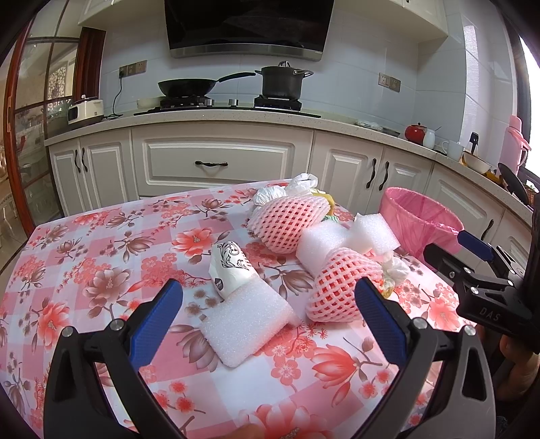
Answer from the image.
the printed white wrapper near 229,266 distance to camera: 21.5 cm.
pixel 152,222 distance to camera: 36.4 cm.
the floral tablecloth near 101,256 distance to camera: 26.2 cm.
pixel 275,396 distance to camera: 14.3 cm.
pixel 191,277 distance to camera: 26.3 cm.
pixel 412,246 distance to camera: 35.3 cm.
